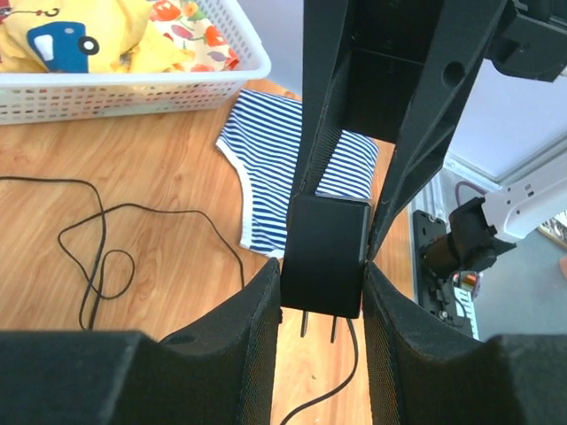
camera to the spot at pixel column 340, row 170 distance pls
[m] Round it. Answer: roughly 0.59 m
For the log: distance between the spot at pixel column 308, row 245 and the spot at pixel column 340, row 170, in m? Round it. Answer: roughly 0.46 m
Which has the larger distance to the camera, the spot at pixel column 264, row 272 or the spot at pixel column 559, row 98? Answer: the spot at pixel column 559, row 98
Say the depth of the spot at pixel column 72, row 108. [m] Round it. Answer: roughly 0.44 m
